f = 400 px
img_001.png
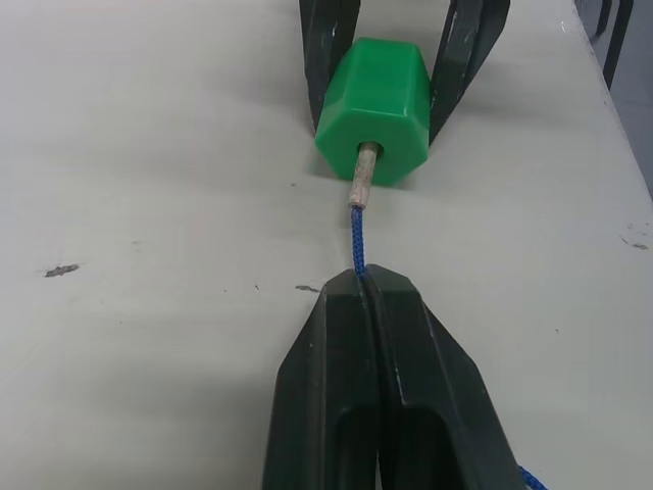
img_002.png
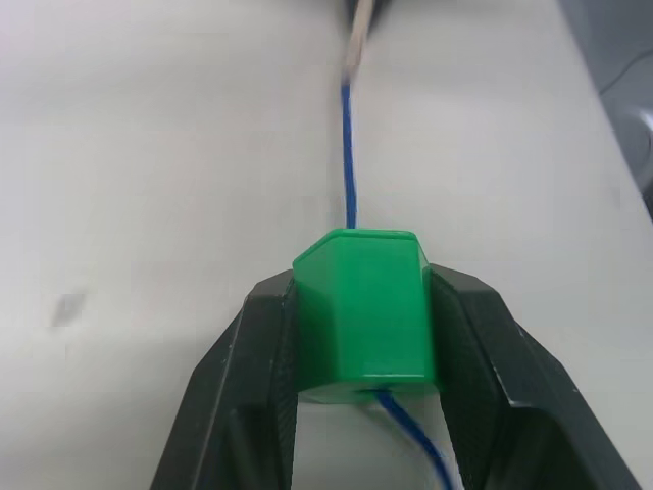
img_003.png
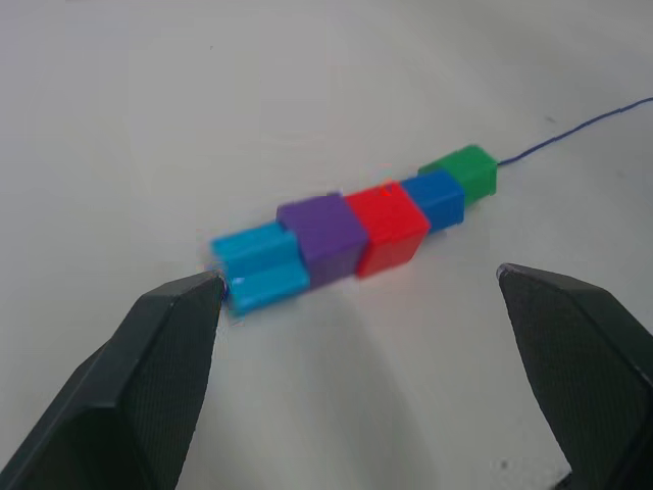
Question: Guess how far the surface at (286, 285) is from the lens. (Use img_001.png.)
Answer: roughly 104 mm

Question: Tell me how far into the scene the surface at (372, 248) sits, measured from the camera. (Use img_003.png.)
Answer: roughly 173 mm

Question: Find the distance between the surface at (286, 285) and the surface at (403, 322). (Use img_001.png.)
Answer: roughly 42 mm

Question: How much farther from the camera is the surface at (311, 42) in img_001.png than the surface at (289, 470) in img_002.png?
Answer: 46 mm

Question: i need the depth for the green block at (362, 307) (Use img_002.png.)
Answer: roughly 77 mm

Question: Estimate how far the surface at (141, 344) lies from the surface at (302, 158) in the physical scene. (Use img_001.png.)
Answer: roughly 70 mm

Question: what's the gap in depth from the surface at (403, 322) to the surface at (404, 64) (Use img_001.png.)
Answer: roughly 40 mm

